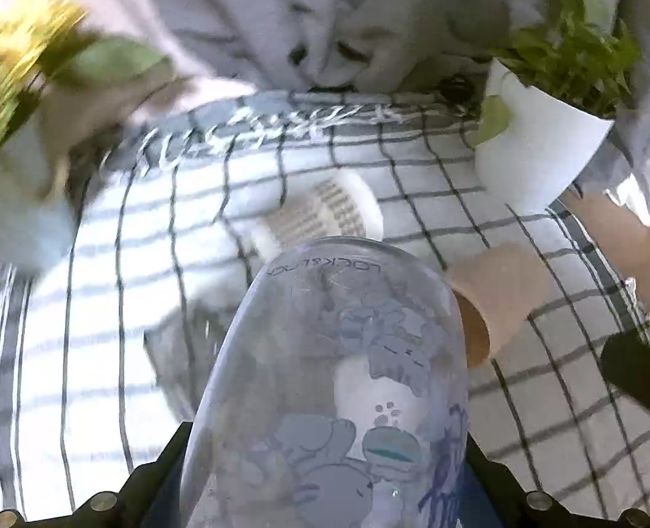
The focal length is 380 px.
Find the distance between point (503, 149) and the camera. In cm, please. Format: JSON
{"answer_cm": 35}

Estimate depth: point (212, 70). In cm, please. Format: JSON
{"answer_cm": 44}

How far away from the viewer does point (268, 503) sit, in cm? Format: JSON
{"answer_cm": 6}

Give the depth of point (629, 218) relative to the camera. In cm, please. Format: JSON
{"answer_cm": 42}

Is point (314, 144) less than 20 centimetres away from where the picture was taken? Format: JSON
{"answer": false}

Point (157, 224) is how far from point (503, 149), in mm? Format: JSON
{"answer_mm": 368}

